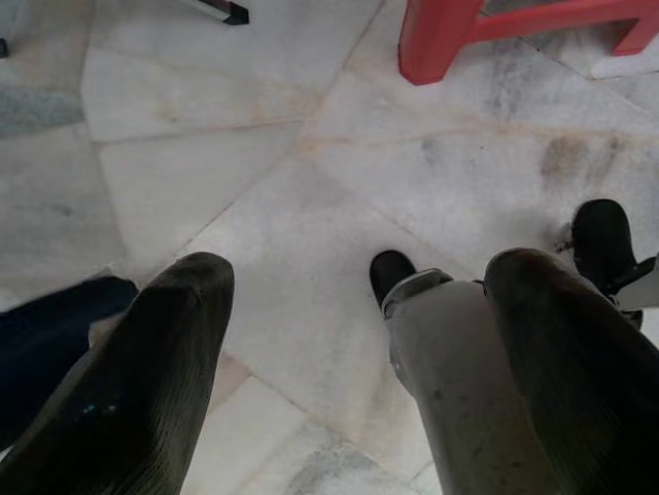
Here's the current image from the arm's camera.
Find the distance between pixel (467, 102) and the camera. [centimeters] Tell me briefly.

60.4cm.

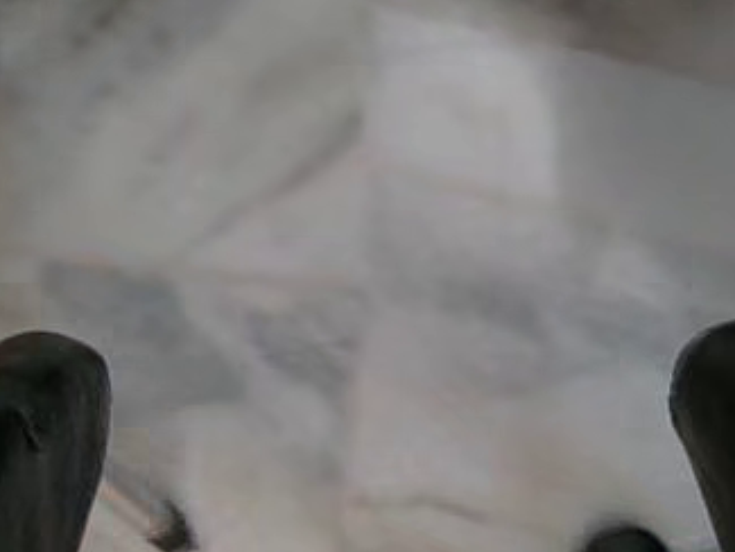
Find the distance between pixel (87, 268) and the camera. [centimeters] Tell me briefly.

69.4cm.

